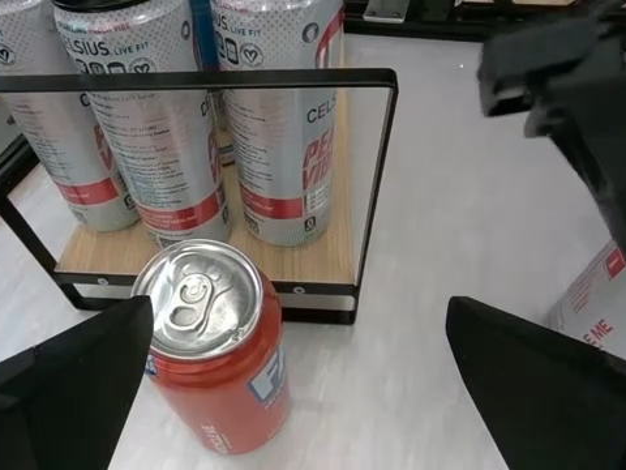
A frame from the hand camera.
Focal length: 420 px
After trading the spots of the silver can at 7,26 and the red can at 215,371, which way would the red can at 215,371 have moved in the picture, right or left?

left

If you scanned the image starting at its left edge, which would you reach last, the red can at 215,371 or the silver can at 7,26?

the red can

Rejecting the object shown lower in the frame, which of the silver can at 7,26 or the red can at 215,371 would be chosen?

the silver can

